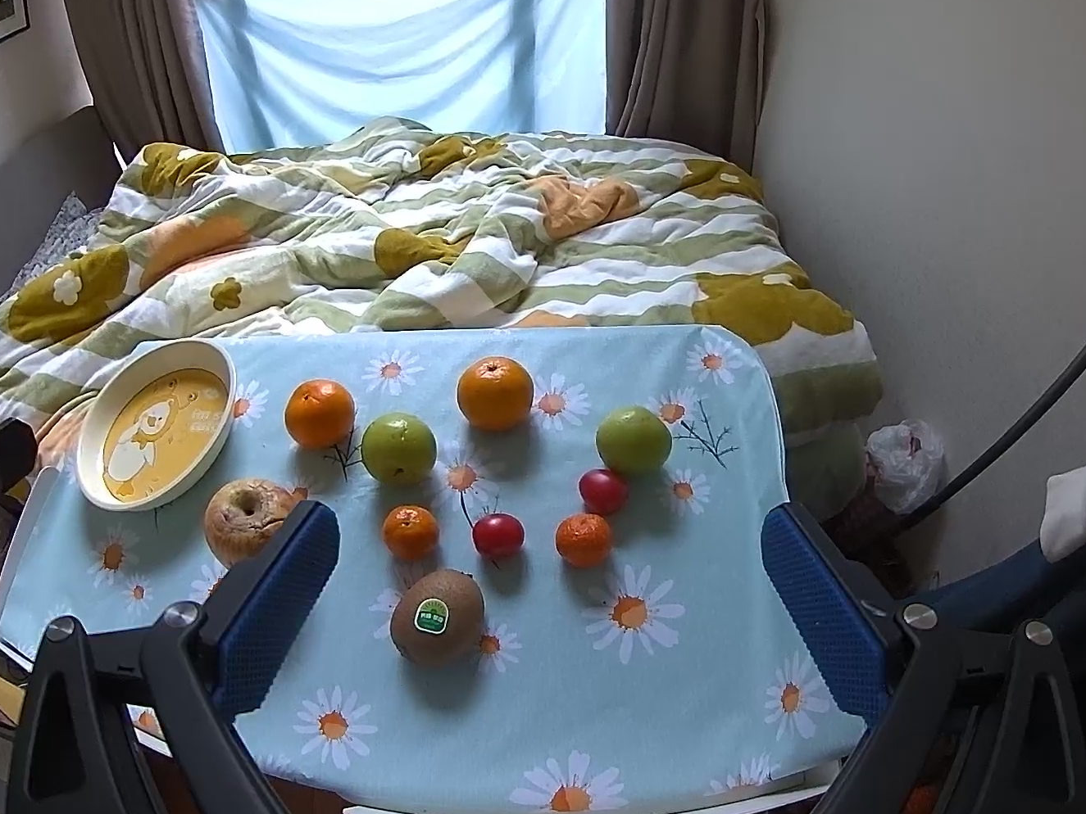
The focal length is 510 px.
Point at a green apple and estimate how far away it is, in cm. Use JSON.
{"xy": [397, 447], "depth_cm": 32.7}
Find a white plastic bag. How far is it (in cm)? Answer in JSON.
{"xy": [906, 454], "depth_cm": 64.5}
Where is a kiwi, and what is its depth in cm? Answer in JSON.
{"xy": [433, 635], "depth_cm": 24.8}
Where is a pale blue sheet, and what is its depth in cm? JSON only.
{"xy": [488, 33], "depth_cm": 127.6}
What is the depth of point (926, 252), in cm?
63.9
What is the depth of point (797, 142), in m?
1.024
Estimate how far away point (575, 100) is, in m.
1.449
